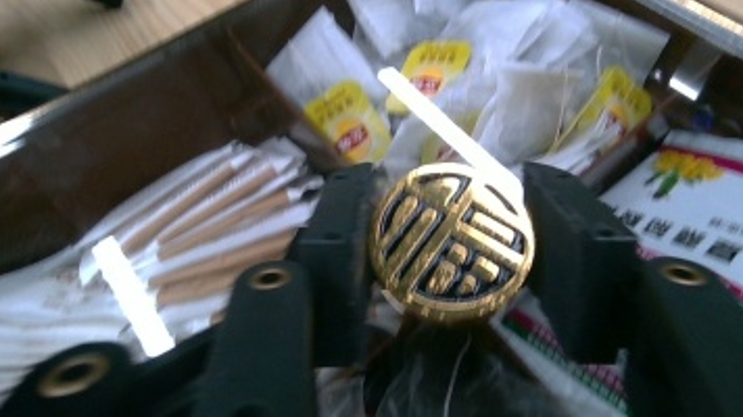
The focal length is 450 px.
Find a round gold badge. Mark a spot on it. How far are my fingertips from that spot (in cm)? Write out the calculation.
Where the fingertips would meet: at (443, 201), depth: about 11.2 cm
Round gold badge: at (449, 234), depth: about 8.8 cm
Forward = object depth - fingertip depth = 8.8 - 11.2 = -2.4 cm
Right of the fingertips: about -0.1 cm
Down from the fingertips: about 0.5 cm
Total distance = sqrt(forward^2 + right^2 + down^2) = sqrt((-2.4)^2 + (-0.1)^2 + 0.5^2) = 2.5 cm
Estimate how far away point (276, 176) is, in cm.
15.5
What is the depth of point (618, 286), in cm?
7.3
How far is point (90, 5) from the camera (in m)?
0.272
